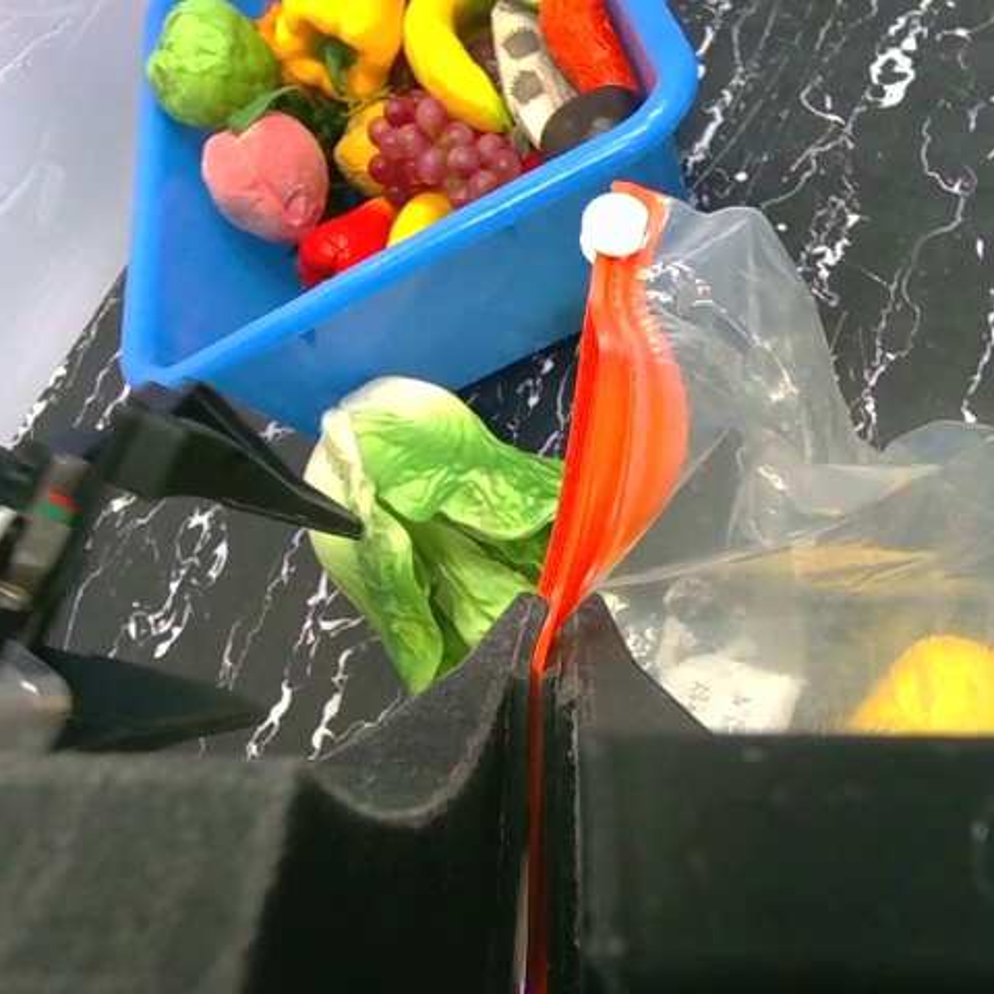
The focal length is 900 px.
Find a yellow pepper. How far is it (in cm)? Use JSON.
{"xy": [313, 46], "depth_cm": 53.5}
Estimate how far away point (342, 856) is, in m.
0.035
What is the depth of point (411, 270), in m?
0.393
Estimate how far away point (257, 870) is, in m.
0.031
